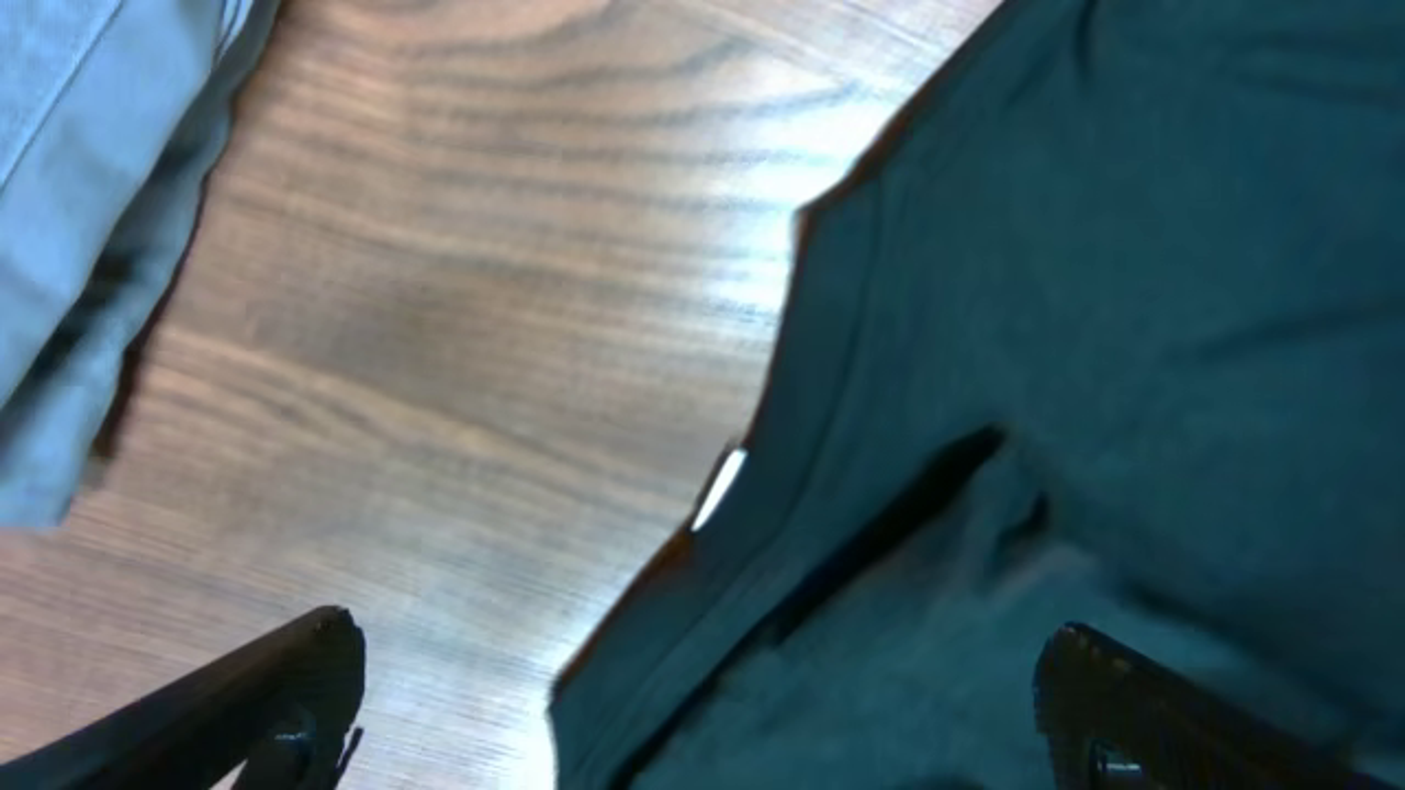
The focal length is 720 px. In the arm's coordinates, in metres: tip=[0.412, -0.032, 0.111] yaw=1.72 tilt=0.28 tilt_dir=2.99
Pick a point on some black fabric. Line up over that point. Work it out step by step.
Black fabric: at (1100, 277)
Going straight down, the gripper lands at: (670, 434)
Offset right in the picture ≈ 0.125 m
Offset up in the picture ≈ 0.047 m
Picture right, in the arm's axes = (cos(yaw), sin(yaw)) = (cos(1.72), sin(1.72)) = (-0.149, 0.989)
Picture up, in the arm's axes = (-sin(yaw), cos(yaw)) = (-0.989, -0.149)
Move = offset right × picture right + offset up × picture up = 0.125 × (-0.149, 0.989) + 0.047 × (-0.989, -0.149) = (-0.065, 0.117) m
Goal = tip + move = (0.412, -0.032) + (-0.065, 0.117) = (0.347, 0.085) m
Length of the move = √((-0.065)² + 0.117²) = 0.134 m
Lined up to begin with (within 0.02 m)? 0.134 ≥ 0.02, so no
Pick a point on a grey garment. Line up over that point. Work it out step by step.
Grey garment: at (124, 73)
Going straight down, the gripper lands at: (670, 434)
Offset right in the picture ≈ -0.106 m
Offset up in the picture ≈ 0.086 m
Picture right, in the arm's axes = (cos(yaw), sin(yaw)) = (cos(1.72), sin(1.72)) = (-0.149, 0.989)
Picture up, in the arm's axes = (-sin(yaw), cos(yaw)) = (-0.989, -0.149)
Move = offset right × picture right + offset up × picture up = -0.106 × (-0.149, 0.989) + 0.086 × (-0.989, -0.149) = (-0.069, -0.118) m
Goal = tip + move = (0.412, -0.032) + (-0.069, -0.118) = (0.343, -0.150) m
Length of the move = √((-0.069)² + (-0.118)²) = 0.137 m
Lined up to begin with (within 0.02 m)? 0.137 ≥ 0.02, so no
